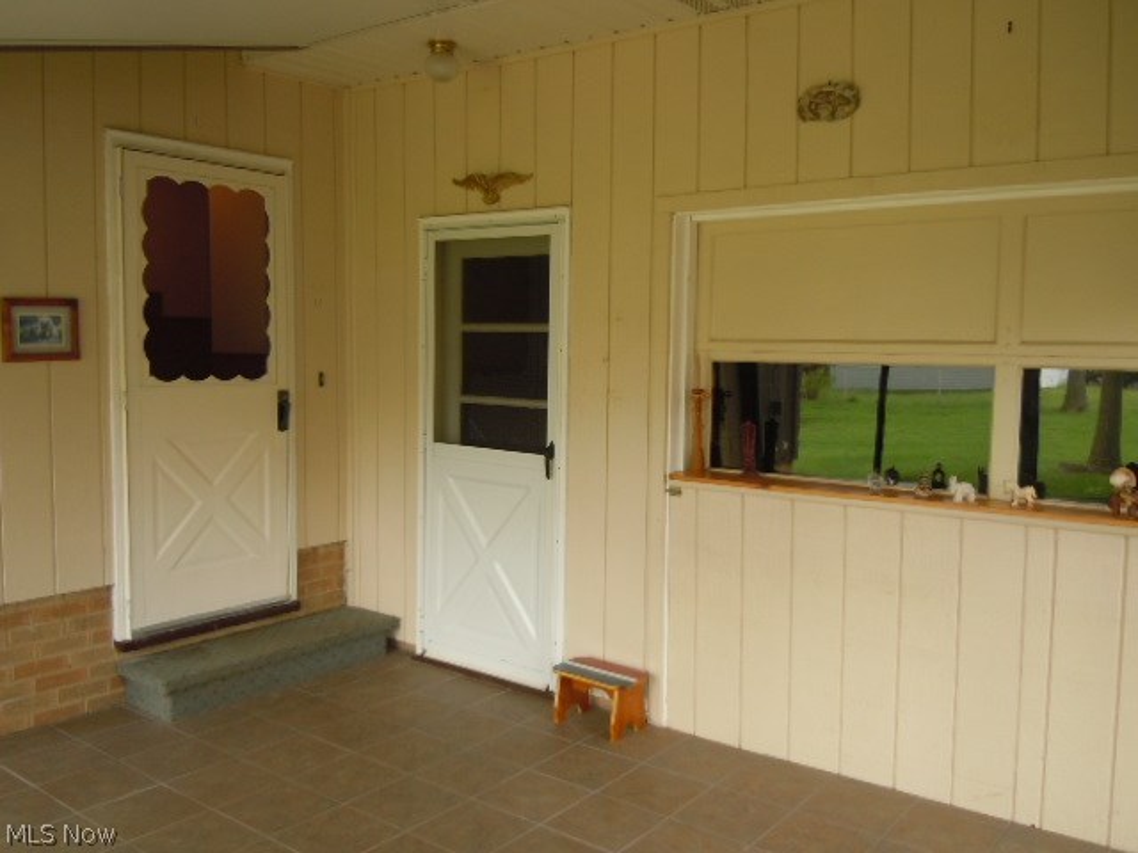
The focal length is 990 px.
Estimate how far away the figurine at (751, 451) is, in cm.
400.7
